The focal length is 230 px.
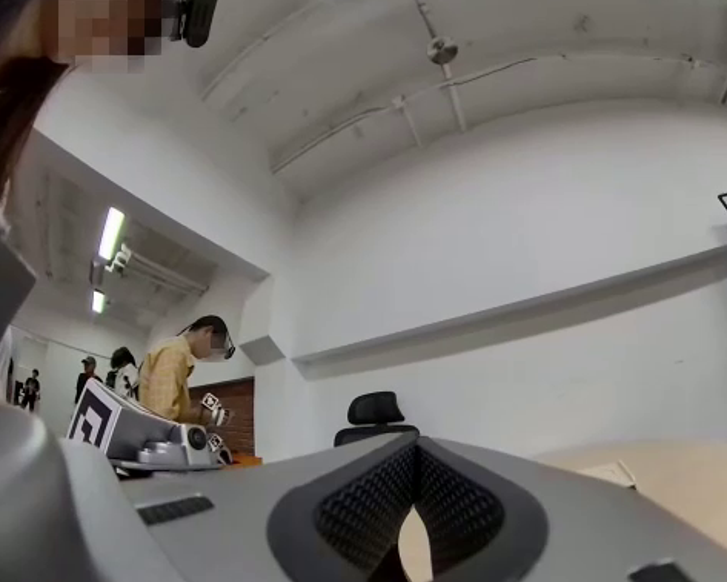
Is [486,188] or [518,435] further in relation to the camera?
[486,188]

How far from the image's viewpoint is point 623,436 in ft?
1.641

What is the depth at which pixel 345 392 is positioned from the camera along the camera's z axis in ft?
4.605

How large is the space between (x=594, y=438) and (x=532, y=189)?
1381mm

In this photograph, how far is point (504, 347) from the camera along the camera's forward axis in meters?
0.990

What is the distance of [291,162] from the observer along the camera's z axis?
77.20 inches

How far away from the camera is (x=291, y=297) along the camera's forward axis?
176.7 centimetres

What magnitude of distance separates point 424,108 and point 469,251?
1.265 m

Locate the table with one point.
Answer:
[700, 487]

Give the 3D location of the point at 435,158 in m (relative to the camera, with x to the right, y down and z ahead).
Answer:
(0.507, -1.024, 1.612)

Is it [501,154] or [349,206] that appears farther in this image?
[349,206]

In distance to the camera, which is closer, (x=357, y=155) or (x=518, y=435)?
(x=518, y=435)

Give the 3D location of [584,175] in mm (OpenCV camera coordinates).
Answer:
(1254, -744, 929)

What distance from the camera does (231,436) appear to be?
1902mm

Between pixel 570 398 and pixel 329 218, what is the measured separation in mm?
2043

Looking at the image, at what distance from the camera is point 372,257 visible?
1509 mm

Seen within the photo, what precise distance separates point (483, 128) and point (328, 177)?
1.399 meters

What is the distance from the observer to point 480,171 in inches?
52.85
